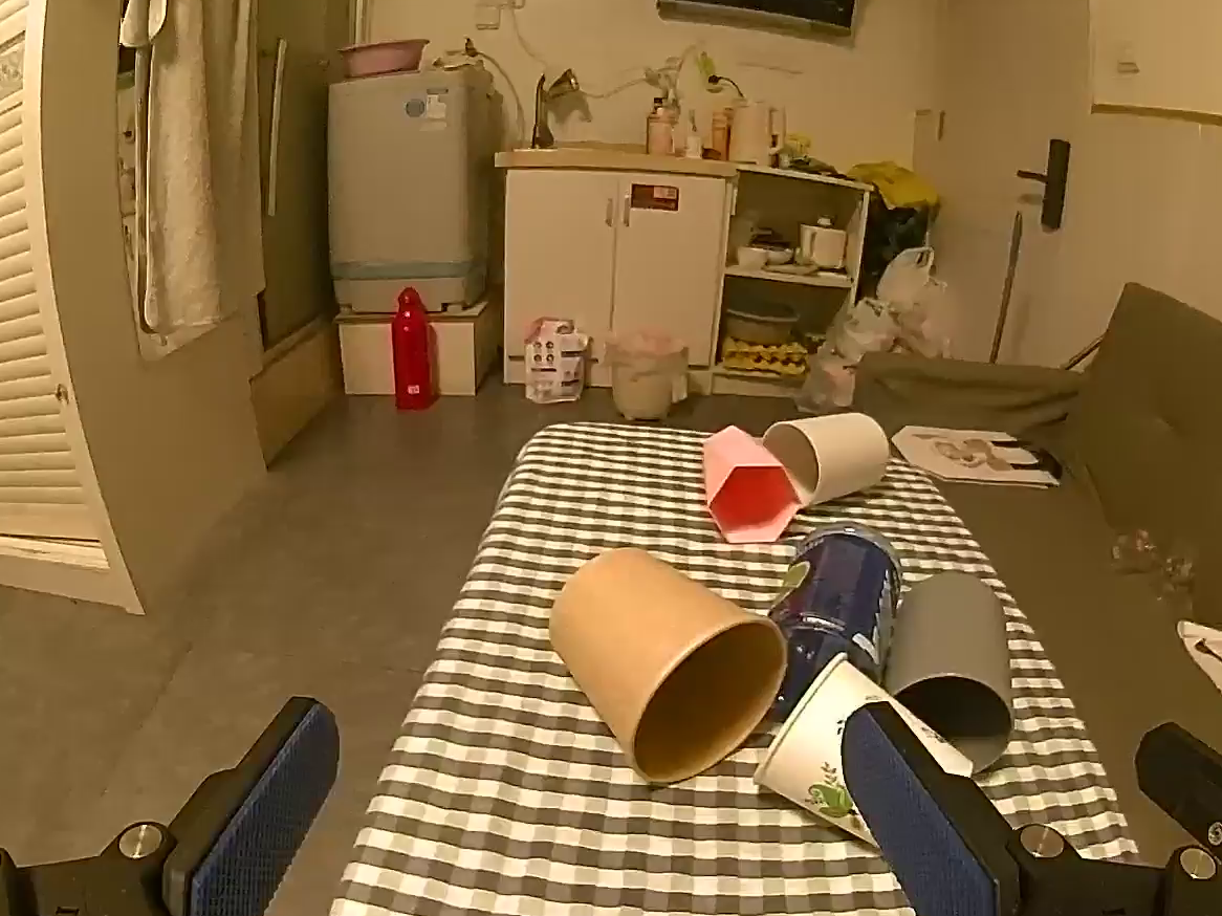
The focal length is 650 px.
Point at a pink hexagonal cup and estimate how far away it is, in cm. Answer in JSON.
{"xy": [747, 491], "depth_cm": 46.7}
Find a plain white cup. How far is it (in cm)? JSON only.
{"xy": [833, 456], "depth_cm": 48.7}
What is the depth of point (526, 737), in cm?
30.5
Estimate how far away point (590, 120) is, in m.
2.040
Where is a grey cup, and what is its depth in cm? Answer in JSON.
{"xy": [952, 663], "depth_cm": 26.1}
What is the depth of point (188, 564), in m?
1.231
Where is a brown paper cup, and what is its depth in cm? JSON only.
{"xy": [666, 663], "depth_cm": 24.8}
